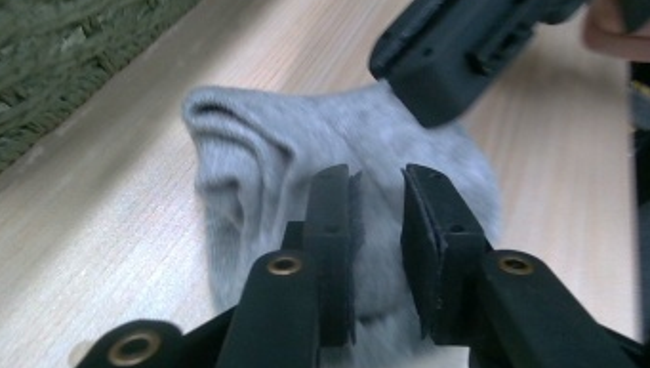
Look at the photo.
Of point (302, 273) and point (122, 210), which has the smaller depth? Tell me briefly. Point (302, 273), I think.
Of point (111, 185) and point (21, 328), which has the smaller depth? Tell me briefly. Point (21, 328), I think.
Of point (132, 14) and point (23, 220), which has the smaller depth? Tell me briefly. Point (23, 220), I think.
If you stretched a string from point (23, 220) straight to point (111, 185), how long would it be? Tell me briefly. Just about 2.3 cm.
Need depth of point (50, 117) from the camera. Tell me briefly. Maybe 12.1 cm.
